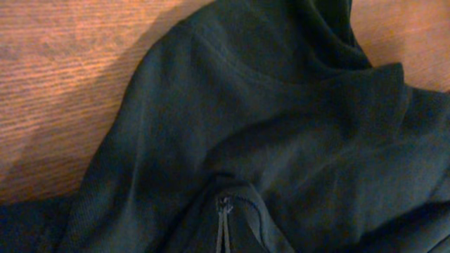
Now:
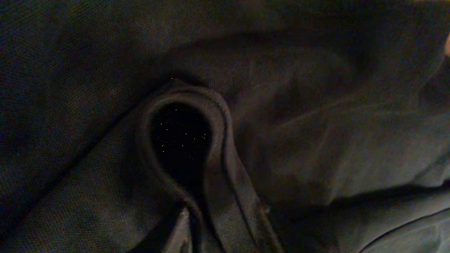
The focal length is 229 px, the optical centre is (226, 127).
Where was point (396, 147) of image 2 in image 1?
[401, 173]
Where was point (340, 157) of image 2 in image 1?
[355, 195]
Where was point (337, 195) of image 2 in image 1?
[363, 230]
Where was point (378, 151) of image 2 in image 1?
[386, 181]
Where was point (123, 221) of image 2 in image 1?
out of view
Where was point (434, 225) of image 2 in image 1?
out of view
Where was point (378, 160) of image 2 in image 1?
[389, 189]
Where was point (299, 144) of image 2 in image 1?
[317, 194]
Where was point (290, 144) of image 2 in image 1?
[310, 196]
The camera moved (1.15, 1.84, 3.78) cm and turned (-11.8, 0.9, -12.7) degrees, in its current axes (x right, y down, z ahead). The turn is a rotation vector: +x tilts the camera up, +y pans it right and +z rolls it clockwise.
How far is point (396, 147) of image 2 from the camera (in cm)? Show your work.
Same point in image 1: (401, 173)
Lens distortion: small
Corrected for the turn = (401, 173) rotated by (11.8, -0.9, 12.7) degrees = (381, 160)
Disparity in x = 381 − 396 = -15 px
Pixels from centre = 381 − 226 = 155 px
Depth = (focal length × move right − pixels from centre × move ahead) ÷ disparity = (229 × 1.15 − 155 × 3.78) ÷ (-15) = (263.35 − 585.9) ÷ (-15) = -322.55 ÷ (-15) = 21.5 cm
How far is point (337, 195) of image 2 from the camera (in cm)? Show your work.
Same point in image 1: (363, 230)
Lens distortion: small
Corrected for the turn = (363, 230) rotated by (11.8, -0.9, 12.7) degrees = (329, 201)
Disparity in x = 329 − 337 = -8 px, too small to triangulate
Depth ≈ 18.3 cm
